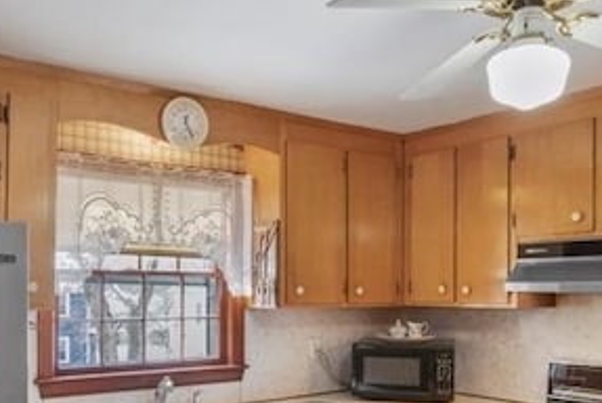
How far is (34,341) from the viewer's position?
2.80m

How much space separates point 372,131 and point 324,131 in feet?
1.10

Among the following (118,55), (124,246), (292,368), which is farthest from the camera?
(292,368)

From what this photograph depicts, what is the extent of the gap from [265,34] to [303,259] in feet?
4.40

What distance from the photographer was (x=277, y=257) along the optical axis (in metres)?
3.37

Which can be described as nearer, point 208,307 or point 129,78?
point 129,78

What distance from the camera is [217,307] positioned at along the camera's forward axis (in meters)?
3.48

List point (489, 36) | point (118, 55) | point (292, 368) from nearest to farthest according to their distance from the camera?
point (489, 36)
point (118, 55)
point (292, 368)

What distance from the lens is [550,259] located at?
3.19 meters

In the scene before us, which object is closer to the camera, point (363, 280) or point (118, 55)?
point (118, 55)

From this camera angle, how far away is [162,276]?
3.30 m

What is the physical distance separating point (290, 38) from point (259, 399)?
189 cm

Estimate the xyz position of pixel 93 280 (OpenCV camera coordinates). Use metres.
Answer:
(-0.92, 0.35, 3.06)

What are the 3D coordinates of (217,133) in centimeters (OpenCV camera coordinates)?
(-39, -30, 322)

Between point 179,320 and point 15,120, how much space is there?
1.23 meters

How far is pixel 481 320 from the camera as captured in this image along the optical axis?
3809 mm

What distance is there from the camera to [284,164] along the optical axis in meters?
3.44

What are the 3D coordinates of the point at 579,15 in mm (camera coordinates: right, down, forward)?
(701, -463, 1862)

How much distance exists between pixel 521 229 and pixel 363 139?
95 centimetres

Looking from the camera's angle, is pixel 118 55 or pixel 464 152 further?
pixel 464 152

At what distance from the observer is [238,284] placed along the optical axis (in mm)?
3416

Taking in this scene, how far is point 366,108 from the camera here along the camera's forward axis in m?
3.41

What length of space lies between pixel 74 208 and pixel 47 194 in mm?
309
